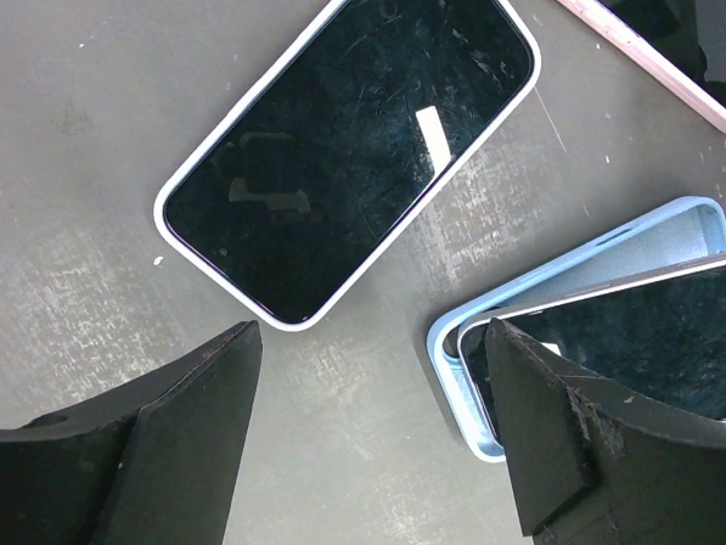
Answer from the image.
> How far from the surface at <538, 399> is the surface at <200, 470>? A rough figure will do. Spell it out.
seventy-three millimetres
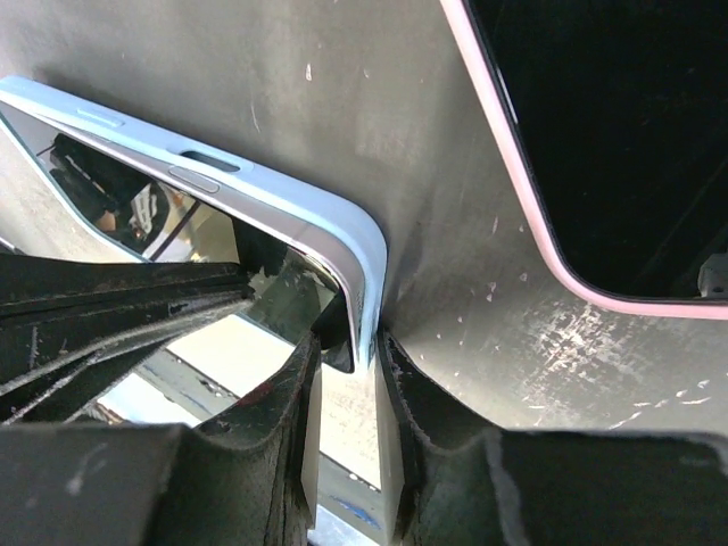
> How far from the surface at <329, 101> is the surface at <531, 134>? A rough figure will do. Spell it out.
forty-seven millimetres
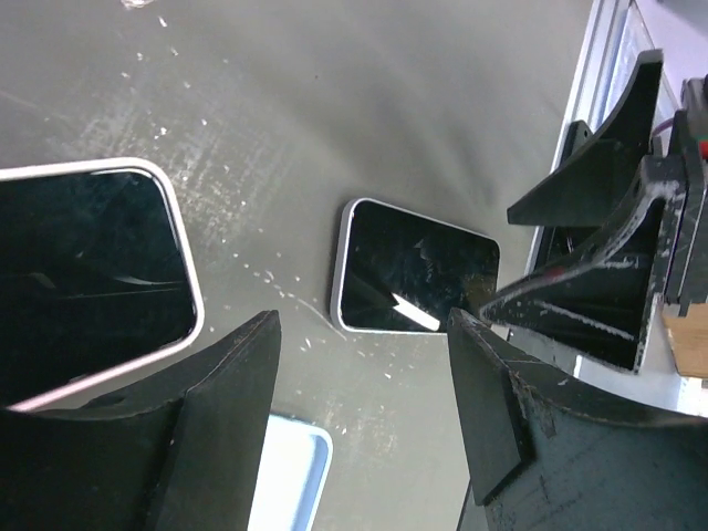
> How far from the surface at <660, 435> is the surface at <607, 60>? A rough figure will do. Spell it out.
five hundred twenty-nine millimetres
